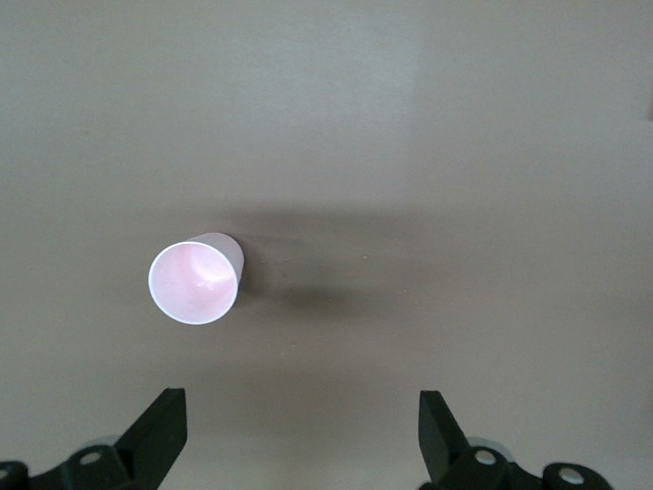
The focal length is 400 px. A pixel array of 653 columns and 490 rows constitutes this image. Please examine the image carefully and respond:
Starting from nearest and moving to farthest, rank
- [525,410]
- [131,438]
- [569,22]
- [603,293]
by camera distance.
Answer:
[131,438]
[569,22]
[603,293]
[525,410]

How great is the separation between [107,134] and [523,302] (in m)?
0.47

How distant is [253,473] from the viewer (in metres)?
0.50

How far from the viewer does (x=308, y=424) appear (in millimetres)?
479

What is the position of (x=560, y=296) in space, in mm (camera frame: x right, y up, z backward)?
(260, -53, -443)

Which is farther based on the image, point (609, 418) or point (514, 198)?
point (609, 418)

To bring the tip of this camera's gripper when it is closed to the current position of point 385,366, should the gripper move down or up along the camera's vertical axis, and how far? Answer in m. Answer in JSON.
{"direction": "down", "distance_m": 0.075}

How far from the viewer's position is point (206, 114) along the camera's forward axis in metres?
0.38

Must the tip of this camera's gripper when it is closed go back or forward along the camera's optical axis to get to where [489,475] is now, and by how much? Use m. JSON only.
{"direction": "back", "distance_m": 0.068}

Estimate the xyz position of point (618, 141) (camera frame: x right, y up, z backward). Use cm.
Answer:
(29.4, 11.0, -39.9)

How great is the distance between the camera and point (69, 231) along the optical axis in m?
0.41

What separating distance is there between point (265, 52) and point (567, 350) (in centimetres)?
46.5

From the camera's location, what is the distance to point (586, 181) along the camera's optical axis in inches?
16.09

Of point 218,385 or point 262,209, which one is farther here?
point 218,385

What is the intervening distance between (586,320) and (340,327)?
284 millimetres

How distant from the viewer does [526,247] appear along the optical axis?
426 mm

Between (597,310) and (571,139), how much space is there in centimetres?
19.9

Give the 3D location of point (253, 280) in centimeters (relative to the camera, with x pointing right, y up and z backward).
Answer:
(-8.2, -3.3, -42.9)

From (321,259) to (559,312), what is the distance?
279 mm

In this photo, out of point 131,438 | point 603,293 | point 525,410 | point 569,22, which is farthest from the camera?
point 525,410

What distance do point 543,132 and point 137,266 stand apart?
1.454 feet

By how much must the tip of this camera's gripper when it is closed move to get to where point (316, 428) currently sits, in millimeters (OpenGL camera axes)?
(-5, -156, -317)

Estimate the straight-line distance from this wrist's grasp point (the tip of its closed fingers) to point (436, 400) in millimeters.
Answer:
55

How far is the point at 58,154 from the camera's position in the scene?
1.272 ft

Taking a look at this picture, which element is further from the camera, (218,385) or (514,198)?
(218,385)

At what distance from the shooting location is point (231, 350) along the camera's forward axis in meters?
0.45

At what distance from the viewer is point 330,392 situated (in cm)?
46.8
